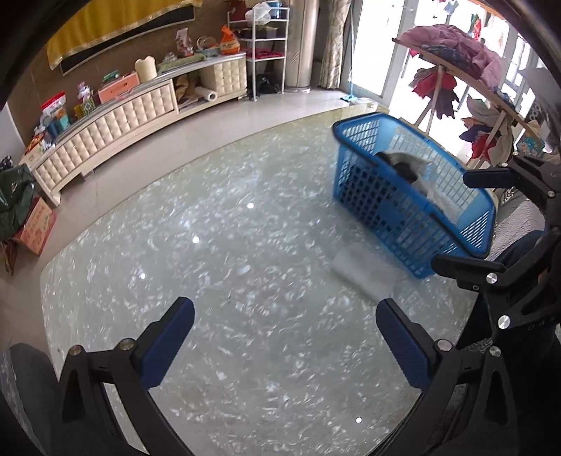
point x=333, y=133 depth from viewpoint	23 centimeters.
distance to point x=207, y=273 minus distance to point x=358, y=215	-5 centimeters.
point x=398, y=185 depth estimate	20 centimeters.
